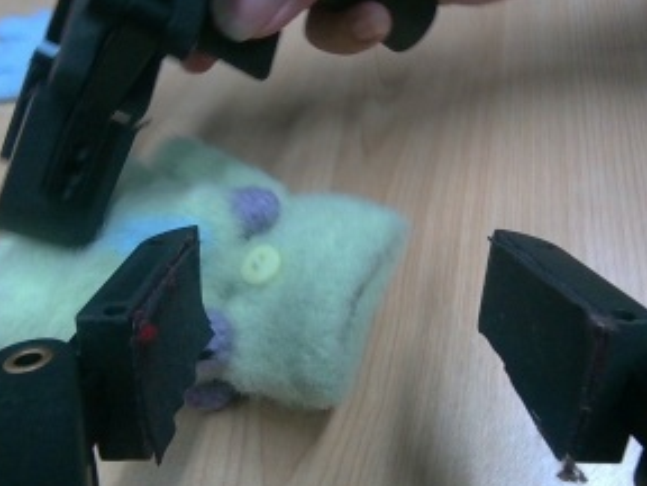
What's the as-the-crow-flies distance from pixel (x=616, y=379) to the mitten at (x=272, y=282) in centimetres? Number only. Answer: 7.5
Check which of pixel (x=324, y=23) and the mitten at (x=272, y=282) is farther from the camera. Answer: pixel (x=324, y=23)
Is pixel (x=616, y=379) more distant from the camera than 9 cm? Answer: No.
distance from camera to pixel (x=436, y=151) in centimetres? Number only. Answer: 19.6
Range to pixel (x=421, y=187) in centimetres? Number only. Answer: 18.5
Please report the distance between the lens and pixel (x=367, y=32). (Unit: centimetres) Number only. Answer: 15.4
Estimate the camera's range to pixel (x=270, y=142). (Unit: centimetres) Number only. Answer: 21.1
